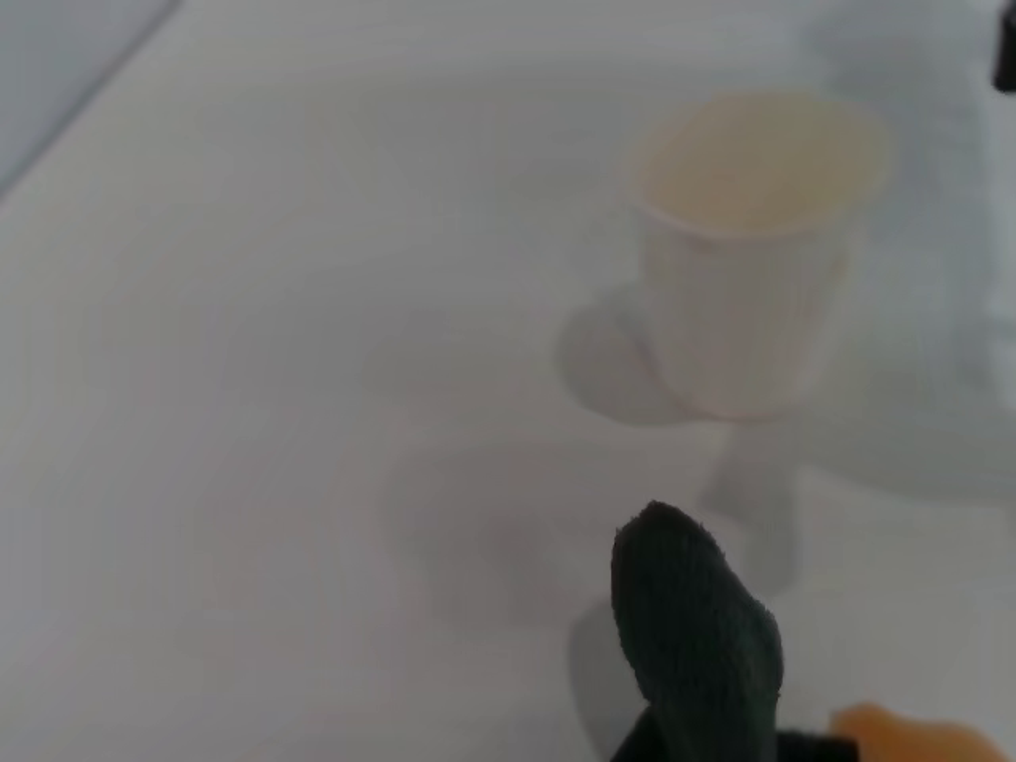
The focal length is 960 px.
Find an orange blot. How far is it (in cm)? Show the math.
Position in the image: (886, 737)
Edges: (834, 733), (980, 733)
Size in the image = 980 - 834 = 146 px
Physical size ≈ 3.3 cm
Depth = focal length * physical size / size in the image = 960 * 3.3 / 146 = 21.7 cm
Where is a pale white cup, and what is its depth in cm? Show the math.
Position in the image: (756, 183)
Edges: (687, 404), (783, 93)
Size in the image = sqrt((783 - 687)^2 + (404 - 93)^2) = 325 px
Physical size ≈ 9.6 cm
Depth = focal length * physical size / size in the image = 960 * 9.6 / 325 = 28.4 cm
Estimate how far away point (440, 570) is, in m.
0.277
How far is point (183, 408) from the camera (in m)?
0.338
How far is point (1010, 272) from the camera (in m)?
0.337
